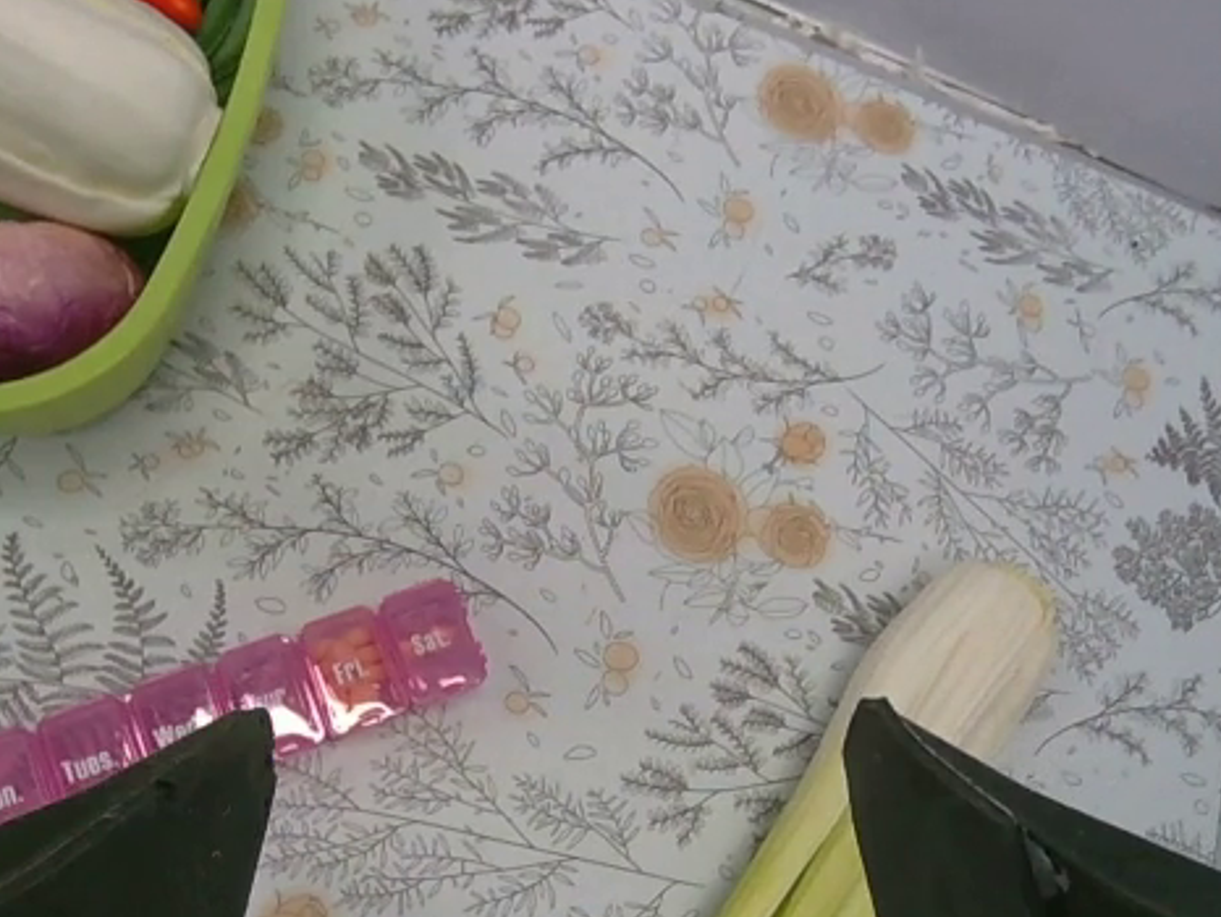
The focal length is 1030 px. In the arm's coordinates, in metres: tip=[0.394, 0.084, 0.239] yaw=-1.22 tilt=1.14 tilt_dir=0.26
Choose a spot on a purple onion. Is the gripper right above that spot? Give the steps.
Purple onion: pixel (6, 294)
Going straight down, the gripper lands at: (454, 819)
Offset right in the image ≈ -0.141 m
Offset up in the image ≈ 0.144 m
Image right, in the arm's axes = (cos(yaw), sin(yaw)) = (cos(-1.22), sin(-1.22)) = (0.344, -0.939)
Image up, in the arm's axes = (-sin(yaw), cos(yaw)) = (0.939, 0.344)
Move = offset right * image right + offset up * image up = -0.141 * (0.344, -0.939) + 0.144 * (0.939, 0.344) = (0.087, 0.182) m
Goal = tip + move = (0.394, 0.084) + (0.087, 0.182) = (0.481, 0.266) m
Length of the move = sqrt(0.087^2 + 0.182^2) = 0.202 m
Lined up (within 0.02 m)? 0.202 >= 0.02, so no
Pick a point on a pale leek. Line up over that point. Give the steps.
Pale leek: pixel (831, 881)
Going straight down, the gripper lands at: (454, 819)
Offset right in the image ≈ 0.125 m
Offset up in the image ≈ -0.021 m
Image right, in the arm's axes = (cos(yaw), sin(yaw)) = (cos(-1.22), sin(-1.22)) = (0.344, -0.939)
Image up, in the arm's axes = (-sin(yaw), cos(yaw)) = (0.939, 0.344)
Move = offset right * image right + offset up * image up = 0.125 * (0.344, -0.939) + (-0.021) * (0.939, 0.344) = (0.023, -0.125) m
Goal = tip + move = (0.394, 0.084) + (0.023, -0.125) = (0.417, -0.041) m
Length of the move = sqrt(0.023^2 + (-0.125)^2) = 0.127 m
Lined up already (within 0.02 m)? 0.127 >= 0.02, so no
